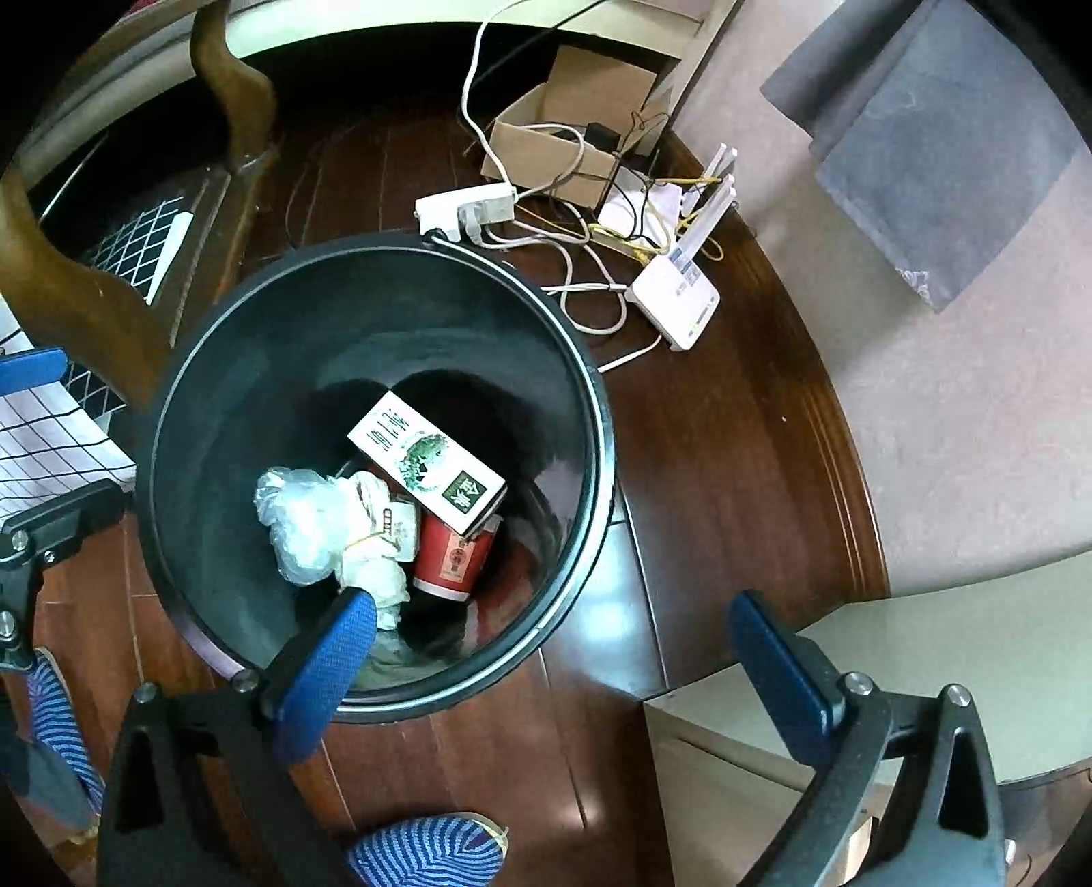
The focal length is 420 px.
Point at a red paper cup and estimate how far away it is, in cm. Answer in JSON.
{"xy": [451, 560], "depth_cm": 33.5}
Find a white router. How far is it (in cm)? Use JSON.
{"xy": [674, 301], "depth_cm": 50.5}
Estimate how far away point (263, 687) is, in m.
0.060
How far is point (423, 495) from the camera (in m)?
0.302
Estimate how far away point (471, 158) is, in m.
0.568
